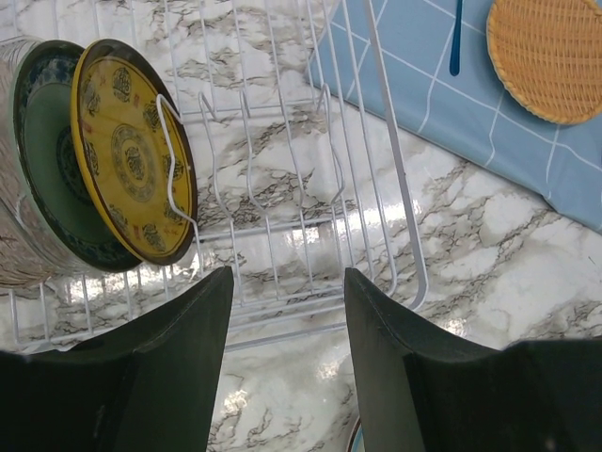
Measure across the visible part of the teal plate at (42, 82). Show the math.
Physical size ≈ 12.5 cm
Edge pixels: (36, 47), (94, 266)
Apparent size = sqrt((94 - 36)^2 + (266 - 47)^2) = 227 px
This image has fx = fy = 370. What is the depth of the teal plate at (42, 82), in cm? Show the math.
Distance from the camera = focal length * physical size / apparent size = 370 * 12.5 / 227 = 20.4 cm
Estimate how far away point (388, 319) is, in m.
0.090
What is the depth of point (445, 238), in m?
0.382
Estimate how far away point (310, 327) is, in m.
0.343
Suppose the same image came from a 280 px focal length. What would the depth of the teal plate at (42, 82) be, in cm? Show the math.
Distance from the camera = focal length * physical size / apparent size = 280 * 12.5 / 227 = 15.4 cm
